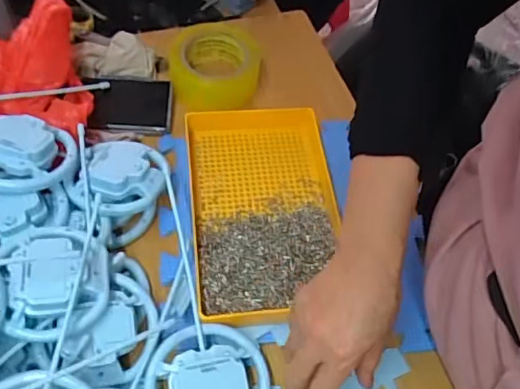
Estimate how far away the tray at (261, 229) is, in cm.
53.2
